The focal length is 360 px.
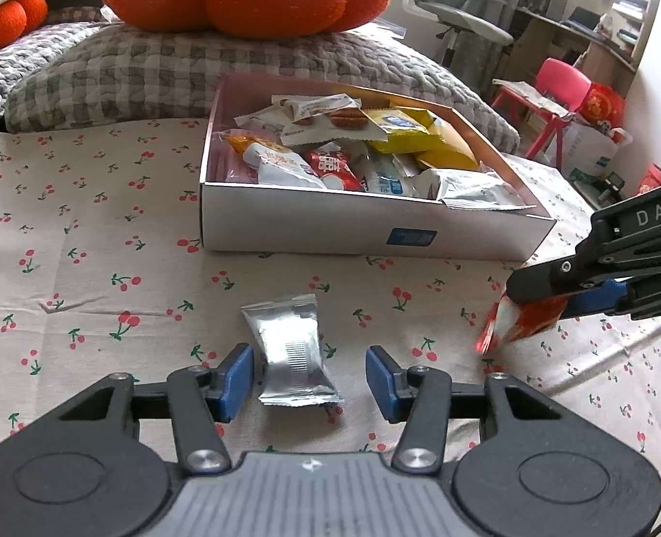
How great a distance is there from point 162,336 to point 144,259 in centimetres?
5.4

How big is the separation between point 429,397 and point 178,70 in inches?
13.44

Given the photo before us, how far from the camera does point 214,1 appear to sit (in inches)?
9.86

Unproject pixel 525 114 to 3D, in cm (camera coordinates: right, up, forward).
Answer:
(101.1, 78.6, 153.1)

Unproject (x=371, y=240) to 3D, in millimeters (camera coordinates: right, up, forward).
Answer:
(24, 17, 214)

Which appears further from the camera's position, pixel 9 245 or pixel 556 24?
pixel 556 24

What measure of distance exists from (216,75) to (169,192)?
15.1cm

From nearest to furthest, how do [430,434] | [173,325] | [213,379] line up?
[430,434]
[213,379]
[173,325]

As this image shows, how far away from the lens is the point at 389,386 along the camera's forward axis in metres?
0.108

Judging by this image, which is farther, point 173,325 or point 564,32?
point 564,32

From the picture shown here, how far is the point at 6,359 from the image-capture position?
0.121 m

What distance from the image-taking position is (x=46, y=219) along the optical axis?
18.9 centimetres

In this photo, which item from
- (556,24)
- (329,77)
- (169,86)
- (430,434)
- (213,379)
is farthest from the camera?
(556,24)

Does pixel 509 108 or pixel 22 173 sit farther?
pixel 509 108

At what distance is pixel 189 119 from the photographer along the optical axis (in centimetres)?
30.2

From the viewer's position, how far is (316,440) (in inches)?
5.60

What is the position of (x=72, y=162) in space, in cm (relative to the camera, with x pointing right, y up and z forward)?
(-21.6, 9.1, 23.6)

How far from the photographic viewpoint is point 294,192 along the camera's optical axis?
0.179 m

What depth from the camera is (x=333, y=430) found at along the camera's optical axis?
0.147 meters

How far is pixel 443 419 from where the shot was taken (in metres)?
0.075

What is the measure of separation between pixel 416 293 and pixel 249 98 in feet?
0.788

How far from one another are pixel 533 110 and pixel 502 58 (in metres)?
0.919

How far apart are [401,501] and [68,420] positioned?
76mm
